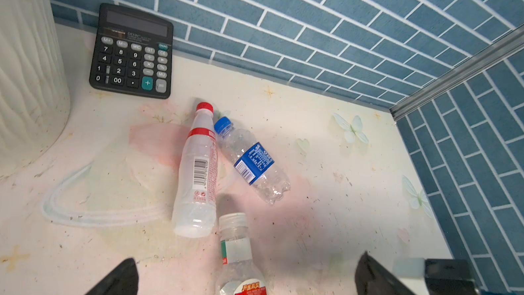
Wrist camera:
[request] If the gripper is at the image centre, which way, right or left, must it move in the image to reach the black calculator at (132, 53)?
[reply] Left.
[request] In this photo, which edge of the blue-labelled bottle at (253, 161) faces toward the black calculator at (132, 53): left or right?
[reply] Left.
